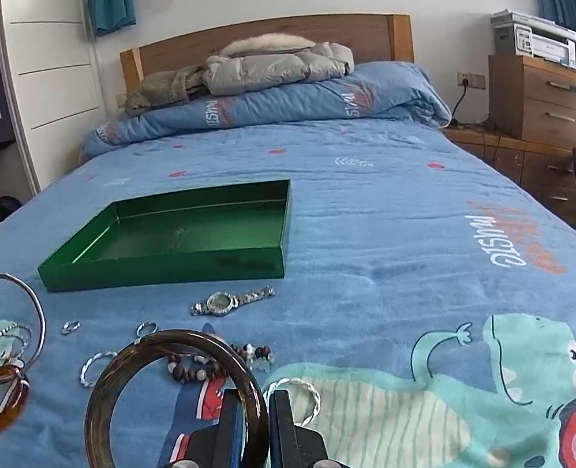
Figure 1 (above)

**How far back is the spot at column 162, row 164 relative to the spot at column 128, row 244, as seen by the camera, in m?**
The spot at column 162, row 164 is more remote from the camera than the spot at column 128, row 244 by 0.453 metres.

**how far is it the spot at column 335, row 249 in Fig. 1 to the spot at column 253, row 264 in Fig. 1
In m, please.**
The vector from the spot at column 335, row 249 in Fig. 1 to the spot at column 253, row 264 in Fig. 1 has a length of 0.101 metres.

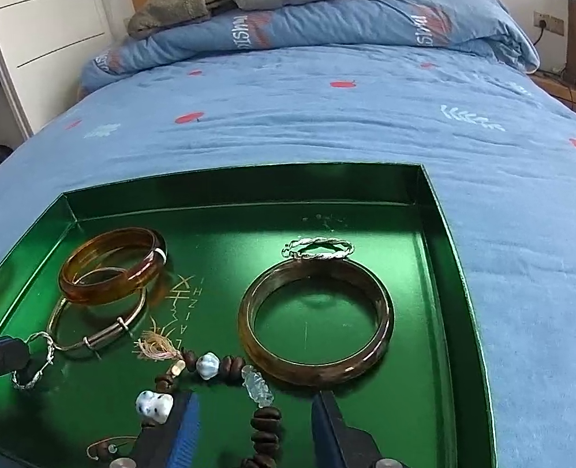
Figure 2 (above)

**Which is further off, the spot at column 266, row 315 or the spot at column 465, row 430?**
Between the spot at column 465, row 430 and the spot at column 266, row 315, the one that lies farther from the camera is the spot at column 266, row 315.

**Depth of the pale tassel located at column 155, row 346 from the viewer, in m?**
The distance between the lens and the pale tassel located at column 155, row 346 is 0.167 metres.

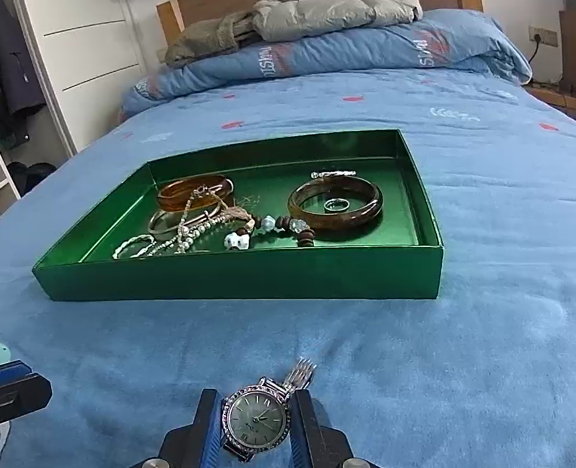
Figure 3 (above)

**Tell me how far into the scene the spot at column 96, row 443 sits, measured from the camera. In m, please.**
The camera sees the spot at column 96, row 443 at a depth of 0.139 metres.

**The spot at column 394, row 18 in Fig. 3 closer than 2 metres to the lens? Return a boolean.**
True

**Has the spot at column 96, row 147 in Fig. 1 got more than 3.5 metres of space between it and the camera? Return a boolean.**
False

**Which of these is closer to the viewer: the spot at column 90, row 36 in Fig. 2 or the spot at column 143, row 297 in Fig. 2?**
Out of the spot at column 90, row 36 in Fig. 2 and the spot at column 143, row 297 in Fig. 2, closest to the camera is the spot at column 143, row 297 in Fig. 2.

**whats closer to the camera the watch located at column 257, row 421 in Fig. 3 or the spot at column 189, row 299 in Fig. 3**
From the camera's viewpoint, the closer of the watch located at column 257, row 421 in Fig. 3 and the spot at column 189, row 299 in Fig. 3 is the watch located at column 257, row 421 in Fig. 3.

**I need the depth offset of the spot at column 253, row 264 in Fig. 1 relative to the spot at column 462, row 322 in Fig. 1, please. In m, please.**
Behind the spot at column 462, row 322 in Fig. 1, at a greater camera distance, sits the spot at column 253, row 264 in Fig. 1, by 0.076 metres.

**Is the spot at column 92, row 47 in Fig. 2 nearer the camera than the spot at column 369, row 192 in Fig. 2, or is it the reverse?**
Comparing how far the spot at column 92, row 47 in Fig. 2 and the spot at column 369, row 192 in Fig. 2 are from the camera, the nearer is the spot at column 369, row 192 in Fig. 2.

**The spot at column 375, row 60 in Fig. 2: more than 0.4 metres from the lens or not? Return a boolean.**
True

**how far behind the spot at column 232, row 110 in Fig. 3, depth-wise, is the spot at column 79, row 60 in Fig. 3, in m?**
From the viewpoint, the spot at column 79, row 60 in Fig. 3 is farther than the spot at column 232, row 110 in Fig. 3 by approximately 0.551 metres.

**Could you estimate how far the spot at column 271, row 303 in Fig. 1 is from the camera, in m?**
In camera coordinates, the spot at column 271, row 303 in Fig. 1 has a depth of 0.309 metres.

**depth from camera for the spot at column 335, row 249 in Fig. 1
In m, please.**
The distance between the lens and the spot at column 335, row 249 in Fig. 1 is 0.390 metres.

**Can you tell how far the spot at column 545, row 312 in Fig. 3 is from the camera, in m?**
From where the picture was taken, the spot at column 545, row 312 in Fig. 3 is about 0.162 metres away.

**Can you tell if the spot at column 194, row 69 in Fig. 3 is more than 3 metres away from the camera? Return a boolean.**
False

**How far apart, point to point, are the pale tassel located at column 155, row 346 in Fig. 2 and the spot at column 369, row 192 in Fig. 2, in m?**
The vector from the pale tassel located at column 155, row 346 in Fig. 2 to the spot at column 369, row 192 in Fig. 2 has a length of 0.170 metres.

